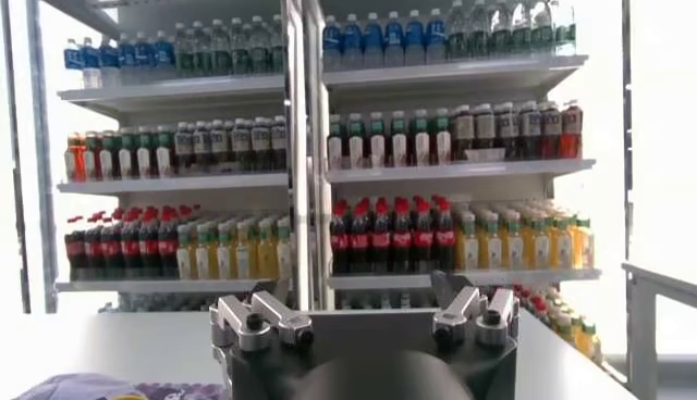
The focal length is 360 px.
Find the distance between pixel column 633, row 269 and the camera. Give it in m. The camera is 0.94m from pixel column 633, row 269.
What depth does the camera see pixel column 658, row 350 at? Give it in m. Close to 1.03m.
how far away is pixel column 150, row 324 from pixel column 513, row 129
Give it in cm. It comes to 114cm.
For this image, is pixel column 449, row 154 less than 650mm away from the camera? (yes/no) no
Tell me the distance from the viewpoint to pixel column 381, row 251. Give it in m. The camera is 1.20m from pixel column 381, row 251.
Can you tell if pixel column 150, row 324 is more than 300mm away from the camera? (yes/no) yes
